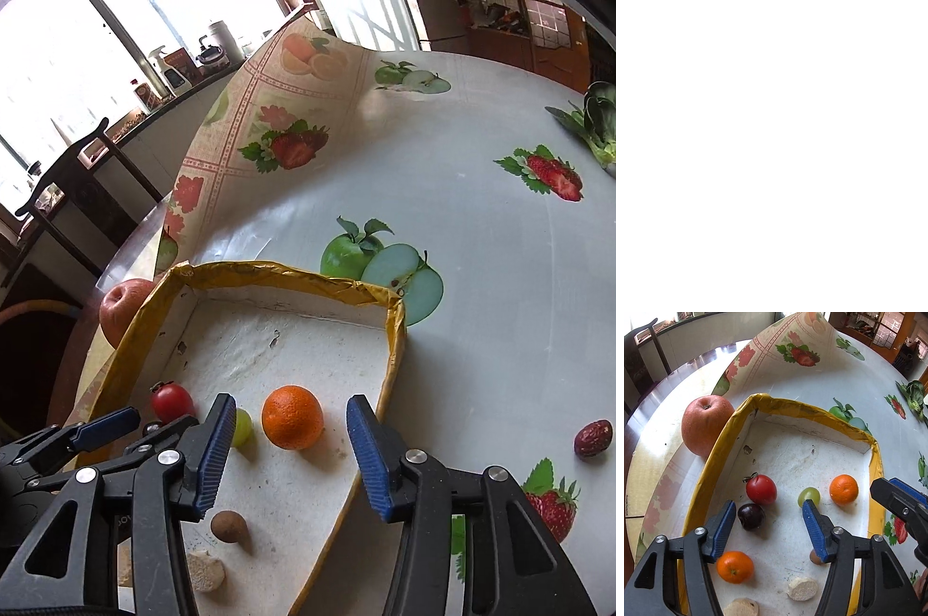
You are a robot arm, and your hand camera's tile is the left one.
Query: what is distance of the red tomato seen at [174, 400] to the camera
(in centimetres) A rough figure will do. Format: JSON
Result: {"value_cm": 18}
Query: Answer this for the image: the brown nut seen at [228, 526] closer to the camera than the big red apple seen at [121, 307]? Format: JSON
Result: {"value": true}
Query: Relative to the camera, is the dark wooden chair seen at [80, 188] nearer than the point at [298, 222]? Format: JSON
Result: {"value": false}
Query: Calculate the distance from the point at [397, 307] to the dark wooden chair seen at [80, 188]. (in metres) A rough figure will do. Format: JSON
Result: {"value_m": 1.09}
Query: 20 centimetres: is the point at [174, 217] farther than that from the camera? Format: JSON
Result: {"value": true}
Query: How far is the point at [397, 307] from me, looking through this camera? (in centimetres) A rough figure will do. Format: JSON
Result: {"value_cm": 15}
